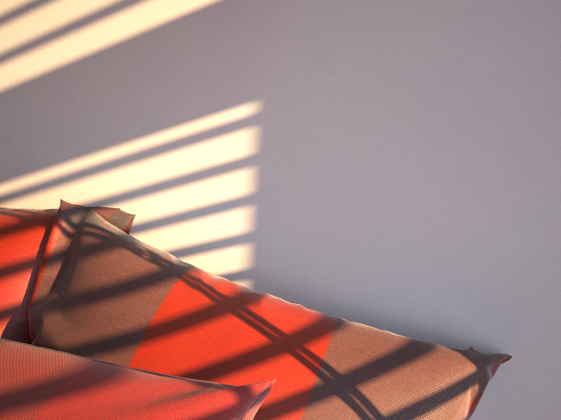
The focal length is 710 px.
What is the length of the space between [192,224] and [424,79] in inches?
19.9

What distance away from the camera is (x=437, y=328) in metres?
1.19

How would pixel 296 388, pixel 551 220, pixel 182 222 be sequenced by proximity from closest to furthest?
pixel 296 388 < pixel 551 220 < pixel 182 222

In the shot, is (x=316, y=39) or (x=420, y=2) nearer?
(x=420, y=2)

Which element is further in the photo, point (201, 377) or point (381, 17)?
point (381, 17)

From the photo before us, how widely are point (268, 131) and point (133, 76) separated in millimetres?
289

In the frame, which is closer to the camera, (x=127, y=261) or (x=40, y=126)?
(x=127, y=261)

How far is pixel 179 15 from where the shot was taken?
1.28 m

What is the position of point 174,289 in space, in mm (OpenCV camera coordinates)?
(-161, 122, 1085)

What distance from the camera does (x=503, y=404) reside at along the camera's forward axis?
1.16 metres

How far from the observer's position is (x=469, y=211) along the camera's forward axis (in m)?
1.13

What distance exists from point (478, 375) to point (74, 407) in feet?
1.91

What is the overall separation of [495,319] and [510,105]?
339 millimetres

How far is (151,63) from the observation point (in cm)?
132

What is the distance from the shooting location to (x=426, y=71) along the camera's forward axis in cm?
112

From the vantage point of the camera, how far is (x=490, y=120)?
3.59 feet

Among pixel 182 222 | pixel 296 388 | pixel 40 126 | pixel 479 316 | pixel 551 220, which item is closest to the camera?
pixel 296 388

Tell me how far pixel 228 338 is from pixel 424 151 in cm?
43

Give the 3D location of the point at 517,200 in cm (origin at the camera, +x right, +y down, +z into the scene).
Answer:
(36, -1, 110)

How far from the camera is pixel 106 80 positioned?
137cm

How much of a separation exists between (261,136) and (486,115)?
382 mm

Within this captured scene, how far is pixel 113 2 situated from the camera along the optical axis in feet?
4.37

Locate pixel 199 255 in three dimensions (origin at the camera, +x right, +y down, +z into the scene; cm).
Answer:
(-15, 9, 136)
